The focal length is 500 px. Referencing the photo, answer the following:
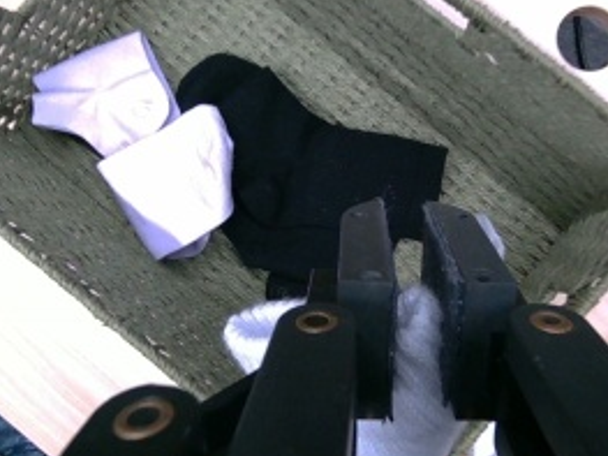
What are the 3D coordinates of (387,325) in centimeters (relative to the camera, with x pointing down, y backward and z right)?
(1.5, -7.8, 1.3)

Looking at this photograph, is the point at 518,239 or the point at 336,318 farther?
the point at 518,239

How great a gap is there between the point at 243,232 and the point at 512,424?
0.32 m

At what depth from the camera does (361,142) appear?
0.36 meters

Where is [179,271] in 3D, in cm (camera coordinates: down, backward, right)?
(3.3, -39.4, -9.2)

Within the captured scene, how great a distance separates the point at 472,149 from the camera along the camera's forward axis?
36.1cm

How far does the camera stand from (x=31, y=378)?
423mm

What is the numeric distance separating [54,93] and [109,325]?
190 millimetres

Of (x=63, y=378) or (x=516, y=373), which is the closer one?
(x=516, y=373)

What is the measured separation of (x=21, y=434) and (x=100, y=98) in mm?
271

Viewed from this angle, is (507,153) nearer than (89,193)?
Yes

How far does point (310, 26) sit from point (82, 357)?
31.2 cm

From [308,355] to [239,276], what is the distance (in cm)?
33.0

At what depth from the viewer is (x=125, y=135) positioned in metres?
0.38

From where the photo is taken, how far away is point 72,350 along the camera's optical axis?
16.44 inches

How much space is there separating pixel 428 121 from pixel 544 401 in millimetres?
332

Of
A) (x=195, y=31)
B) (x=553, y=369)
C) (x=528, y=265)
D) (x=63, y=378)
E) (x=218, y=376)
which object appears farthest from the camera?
(x=63, y=378)

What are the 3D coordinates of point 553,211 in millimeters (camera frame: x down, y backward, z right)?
(-12, -351, 184)

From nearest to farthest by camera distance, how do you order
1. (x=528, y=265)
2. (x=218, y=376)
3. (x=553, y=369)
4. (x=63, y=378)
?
(x=553, y=369), (x=218, y=376), (x=528, y=265), (x=63, y=378)

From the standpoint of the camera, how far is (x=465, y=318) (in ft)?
0.25

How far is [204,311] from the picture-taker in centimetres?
36.6

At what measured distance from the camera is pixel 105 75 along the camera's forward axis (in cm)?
37.9

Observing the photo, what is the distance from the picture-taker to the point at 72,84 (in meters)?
0.38
